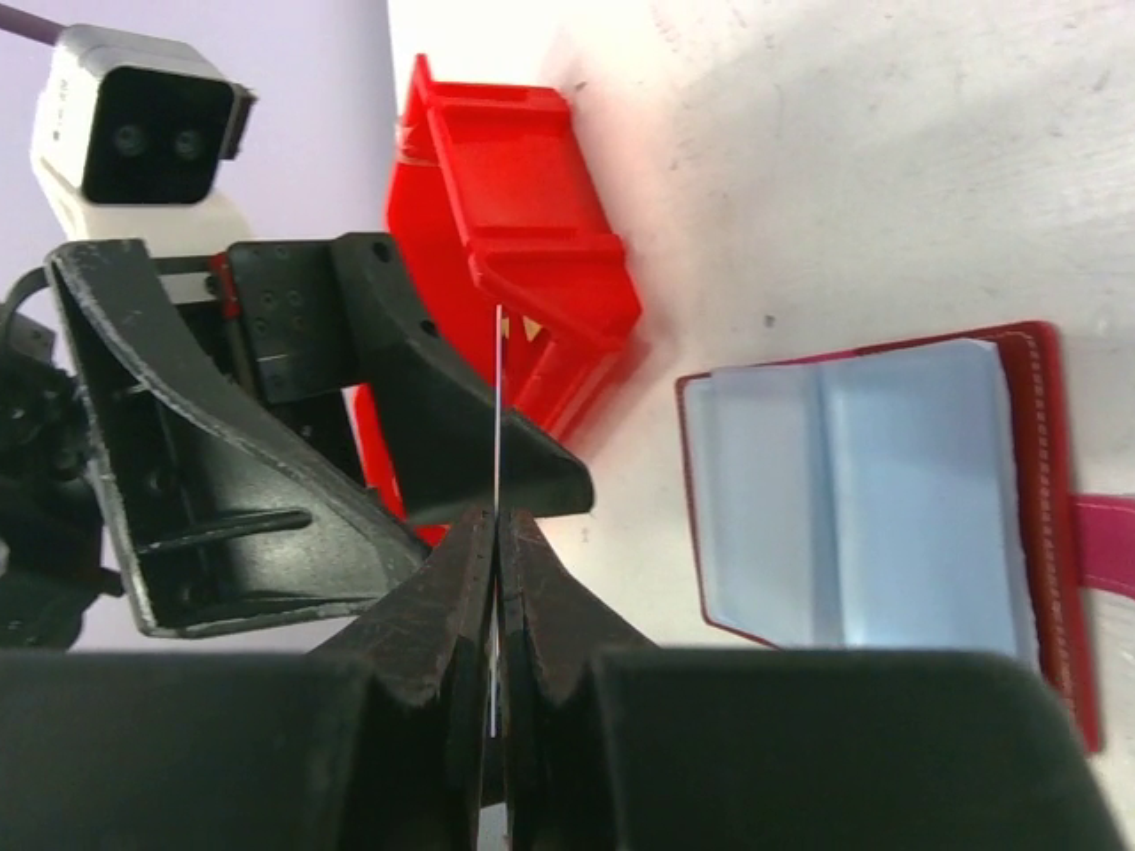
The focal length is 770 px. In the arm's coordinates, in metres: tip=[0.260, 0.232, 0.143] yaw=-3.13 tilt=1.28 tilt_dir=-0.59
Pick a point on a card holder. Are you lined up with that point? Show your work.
Card holder: at (1103, 541)
Spot straight below the gripper: (969, 447)
Gap right in the picture ≈ 0.030 m
Gap up in the picture ≈ -0.013 m
Picture right, in the arm's axes = (cos(yaw), sin(yaw)) = (cos(-3.13), sin(-3.13)) = (-1.000, -0.012)
Picture up, in the arm's axes = (-sin(yaw), cos(yaw)) = (0.012, -1.000)
Move = gap right × picture right + gap up × picture up = 0.030 × (-1.000, -0.012) + (-0.013) × (0.012, -1.000) = (-0.030, 0.013) m
New position = tip + move = (0.260, 0.232) + (-0.030, 0.013) = (0.230, 0.245) m
Length of the move = √((-0.030)² + 0.013²) = 0.033 m
Lined up (within 0.02 m)? 0.033 ≥ 0.02, so no
